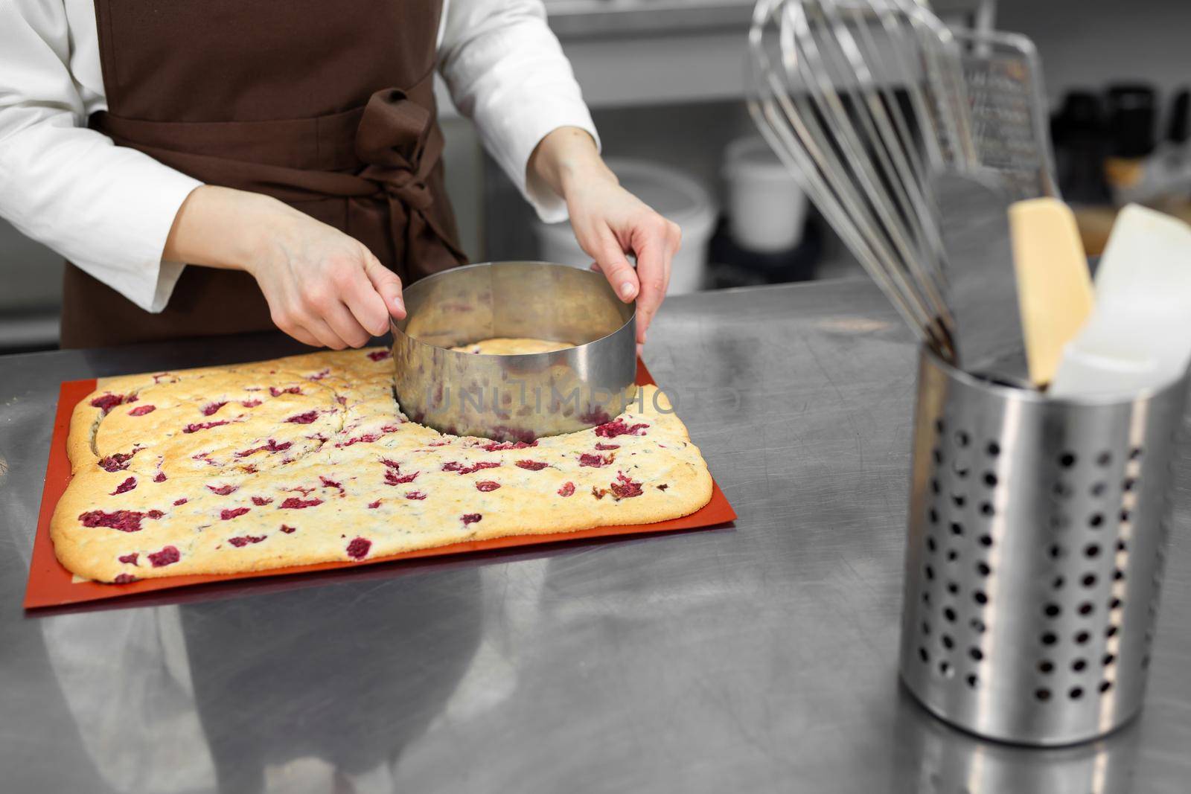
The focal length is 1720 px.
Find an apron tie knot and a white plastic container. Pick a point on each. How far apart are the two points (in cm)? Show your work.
Apron tie knot: at (396, 146), depth ≈ 131.5 cm
White plastic container: at (667, 204), depth ≈ 231.7 cm
Difference across the image ≈ 26.0 cm
Depth difference = 231.7 − 131.5 = 100.2 cm
Straight-line distance = √(difference across the image² + depth difference²) = √(26.0² + 100.2²) = 103.5 cm
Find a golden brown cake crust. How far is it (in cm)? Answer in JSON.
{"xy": [333, 474], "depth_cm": 108.7}
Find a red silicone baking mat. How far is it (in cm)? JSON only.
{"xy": [77, 593], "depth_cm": 99.4}
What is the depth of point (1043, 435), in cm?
81.7
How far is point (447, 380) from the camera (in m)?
1.102
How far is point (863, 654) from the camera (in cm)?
94.7
